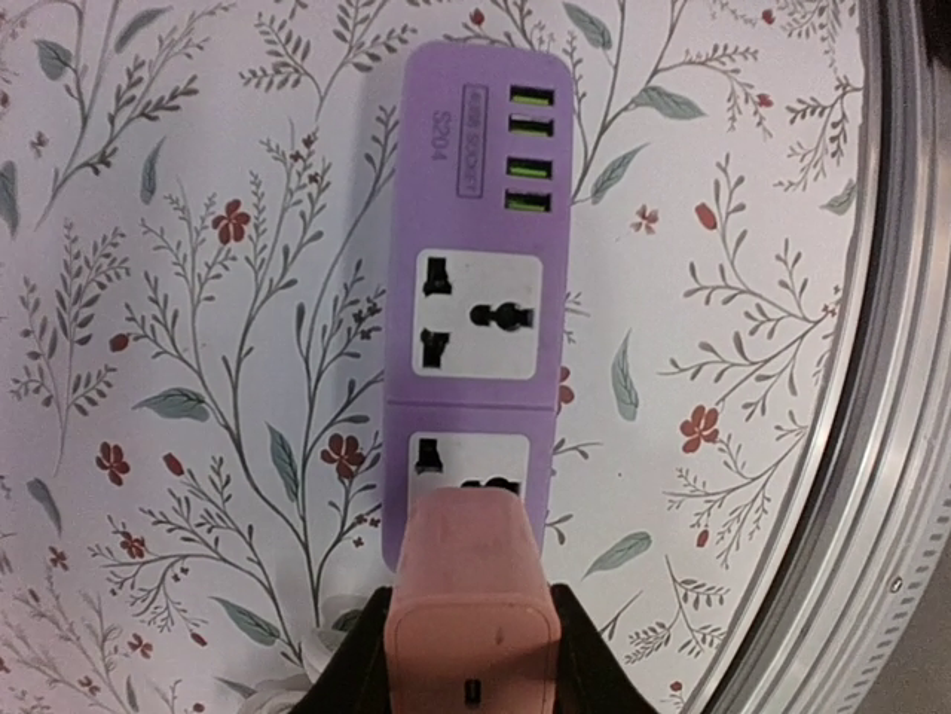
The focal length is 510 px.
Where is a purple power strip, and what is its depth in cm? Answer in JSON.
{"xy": [483, 162], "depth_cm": 13.1}
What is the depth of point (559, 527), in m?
0.179
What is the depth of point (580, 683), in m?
0.062
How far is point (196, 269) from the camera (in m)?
0.156
